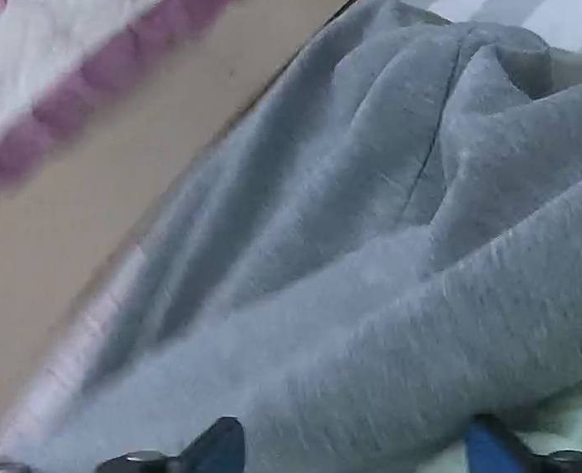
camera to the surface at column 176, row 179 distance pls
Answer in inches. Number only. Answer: 24.3
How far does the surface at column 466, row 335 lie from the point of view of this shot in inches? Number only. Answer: 5.2
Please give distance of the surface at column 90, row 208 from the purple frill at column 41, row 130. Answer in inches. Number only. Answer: 3.7
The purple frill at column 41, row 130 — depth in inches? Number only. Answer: 21.3
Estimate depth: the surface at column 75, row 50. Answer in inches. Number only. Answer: 20.6
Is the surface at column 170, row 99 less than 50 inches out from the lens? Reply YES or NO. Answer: YES
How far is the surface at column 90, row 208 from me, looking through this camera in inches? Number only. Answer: 23.4
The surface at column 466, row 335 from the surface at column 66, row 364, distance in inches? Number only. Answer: 18.7
